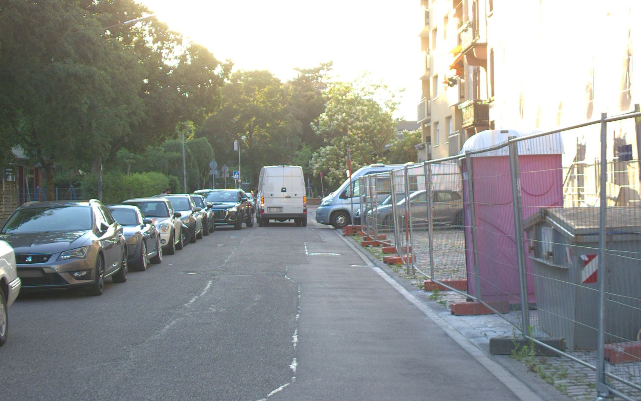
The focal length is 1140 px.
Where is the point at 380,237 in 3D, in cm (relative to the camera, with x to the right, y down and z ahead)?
(191, 123, 3499)

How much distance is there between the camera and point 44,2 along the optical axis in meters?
26.7

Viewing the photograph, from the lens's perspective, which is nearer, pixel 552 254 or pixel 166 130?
pixel 552 254

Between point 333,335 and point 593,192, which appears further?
point 593,192

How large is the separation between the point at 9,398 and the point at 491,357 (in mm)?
4572

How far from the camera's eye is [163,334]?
1209 centimetres

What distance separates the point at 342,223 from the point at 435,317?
32.0 m

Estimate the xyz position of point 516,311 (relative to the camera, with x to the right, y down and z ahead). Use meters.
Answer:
(2.04, 1.18, 11.82)

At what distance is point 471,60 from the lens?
59349 mm

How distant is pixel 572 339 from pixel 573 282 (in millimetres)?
629

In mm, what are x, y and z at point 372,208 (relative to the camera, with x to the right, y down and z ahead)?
(1818, 397, 38345)

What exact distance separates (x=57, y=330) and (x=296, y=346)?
2.95 metres

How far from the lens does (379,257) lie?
2698 centimetres

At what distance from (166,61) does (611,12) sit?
29.5 metres

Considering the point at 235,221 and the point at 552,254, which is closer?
the point at 552,254

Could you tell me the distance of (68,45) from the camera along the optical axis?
28.3 m

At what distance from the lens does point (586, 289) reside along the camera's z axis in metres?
8.76

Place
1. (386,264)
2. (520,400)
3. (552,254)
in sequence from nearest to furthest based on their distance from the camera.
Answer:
(520,400), (552,254), (386,264)

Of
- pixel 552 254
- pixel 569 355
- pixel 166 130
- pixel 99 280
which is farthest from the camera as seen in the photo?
pixel 166 130

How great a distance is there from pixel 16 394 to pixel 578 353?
5.12 m

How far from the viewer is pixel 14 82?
28366 mm

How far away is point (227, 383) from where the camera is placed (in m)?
9.11

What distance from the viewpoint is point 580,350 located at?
10.5 meters
